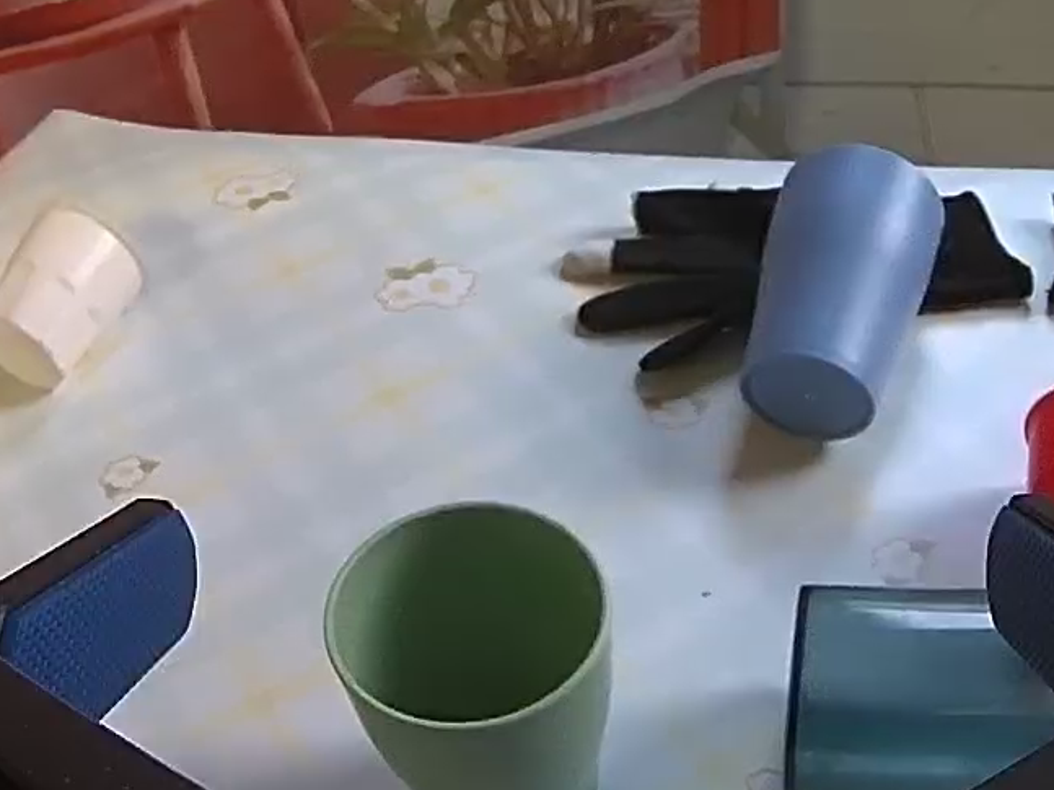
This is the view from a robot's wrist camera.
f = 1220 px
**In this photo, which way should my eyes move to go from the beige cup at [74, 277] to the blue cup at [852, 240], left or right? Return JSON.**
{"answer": "right"}

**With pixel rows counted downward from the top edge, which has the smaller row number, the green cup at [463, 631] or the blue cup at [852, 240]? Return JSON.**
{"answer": "the blue cup"}

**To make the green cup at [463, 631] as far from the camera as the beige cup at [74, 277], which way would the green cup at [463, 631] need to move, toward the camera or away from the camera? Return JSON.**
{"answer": "away from the camera"}

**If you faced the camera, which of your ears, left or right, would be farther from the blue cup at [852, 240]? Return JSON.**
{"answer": "right"}

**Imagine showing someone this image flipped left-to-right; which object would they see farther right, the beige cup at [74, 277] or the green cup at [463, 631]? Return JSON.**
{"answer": "the beige cup"}

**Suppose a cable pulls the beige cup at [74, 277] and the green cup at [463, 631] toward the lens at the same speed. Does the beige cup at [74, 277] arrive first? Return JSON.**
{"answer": "no"}

